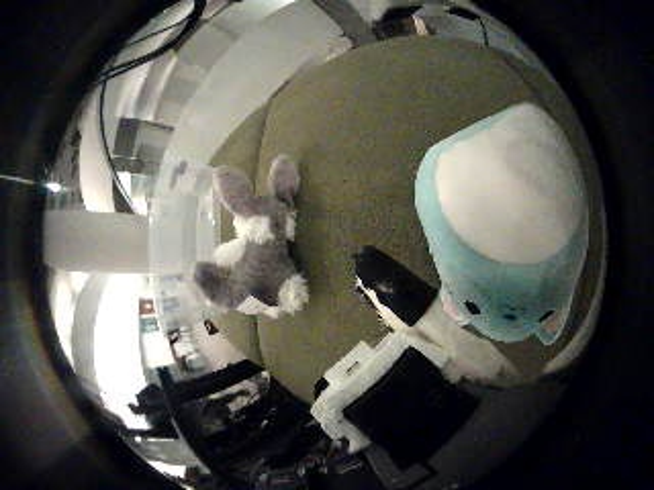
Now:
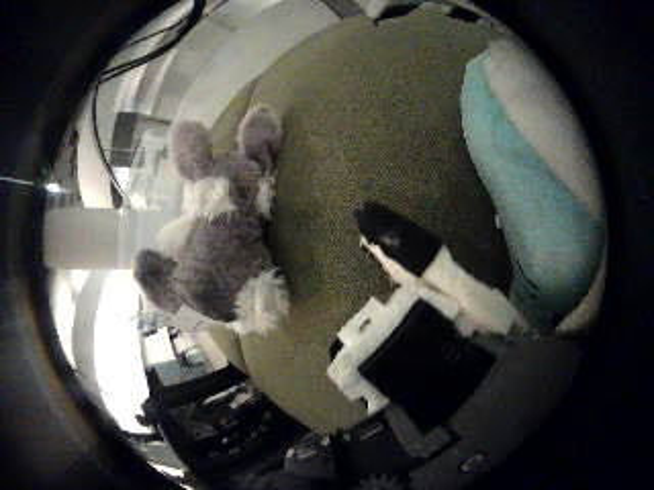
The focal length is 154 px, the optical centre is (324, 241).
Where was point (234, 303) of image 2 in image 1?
[277, 295]
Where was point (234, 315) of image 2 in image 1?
[277, 303]
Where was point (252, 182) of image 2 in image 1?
[282, 218]
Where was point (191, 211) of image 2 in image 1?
[242, 237]
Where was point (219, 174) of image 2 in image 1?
[263, 214]
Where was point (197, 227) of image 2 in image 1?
[250, 249]
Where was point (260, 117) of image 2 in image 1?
[284, 169]
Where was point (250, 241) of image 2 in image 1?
[283, 257]
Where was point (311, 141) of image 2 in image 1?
[321, 192]
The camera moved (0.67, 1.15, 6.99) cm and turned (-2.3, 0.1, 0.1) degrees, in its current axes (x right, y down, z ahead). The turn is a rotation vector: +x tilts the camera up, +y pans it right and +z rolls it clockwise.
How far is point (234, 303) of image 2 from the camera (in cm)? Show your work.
Match in image 1: (277, 295)
Lens distortion: too large to triangulate
Depth ≈ 8.5 cm
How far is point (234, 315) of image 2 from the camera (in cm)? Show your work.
Match in image 1: (277, 303)
Lens distortion: too large to triangulate
Depth ≈ 8.5 cm
